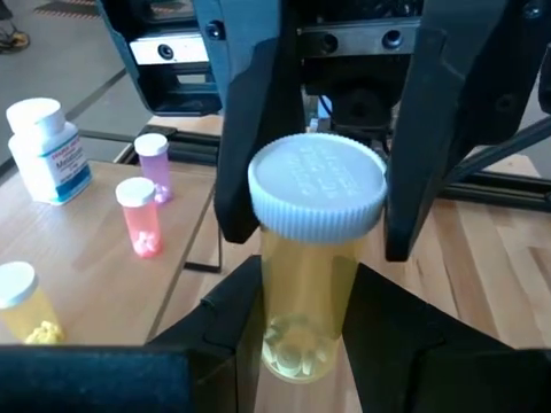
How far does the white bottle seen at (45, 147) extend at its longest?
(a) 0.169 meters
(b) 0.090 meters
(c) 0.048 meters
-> b
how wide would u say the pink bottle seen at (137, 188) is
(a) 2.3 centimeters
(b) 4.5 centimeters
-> a
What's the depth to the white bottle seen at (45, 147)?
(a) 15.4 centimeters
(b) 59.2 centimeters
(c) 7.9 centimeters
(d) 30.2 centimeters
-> d
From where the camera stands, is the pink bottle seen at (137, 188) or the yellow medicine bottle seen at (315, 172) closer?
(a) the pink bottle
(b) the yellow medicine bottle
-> b
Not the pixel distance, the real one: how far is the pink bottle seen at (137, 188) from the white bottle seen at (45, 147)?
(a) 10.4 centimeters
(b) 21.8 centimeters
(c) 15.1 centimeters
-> a
